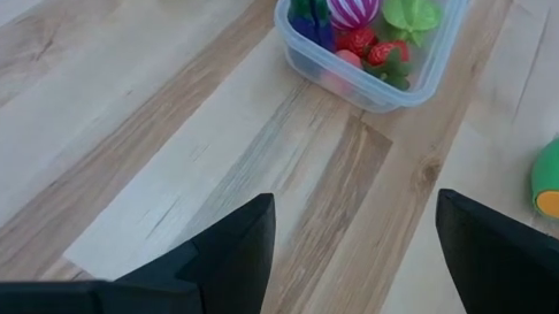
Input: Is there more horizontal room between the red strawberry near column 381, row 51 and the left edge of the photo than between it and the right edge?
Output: yes
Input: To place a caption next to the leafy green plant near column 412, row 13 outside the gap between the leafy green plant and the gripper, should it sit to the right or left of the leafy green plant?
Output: right
